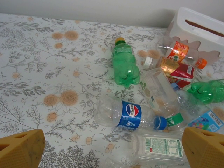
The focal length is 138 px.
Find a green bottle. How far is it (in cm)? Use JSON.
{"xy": [125, 64], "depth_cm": 32.2}
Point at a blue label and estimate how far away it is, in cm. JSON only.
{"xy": [129, 116], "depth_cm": 26.6}
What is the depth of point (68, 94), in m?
0.326
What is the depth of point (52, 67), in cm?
35.2
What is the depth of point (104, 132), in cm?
29.9
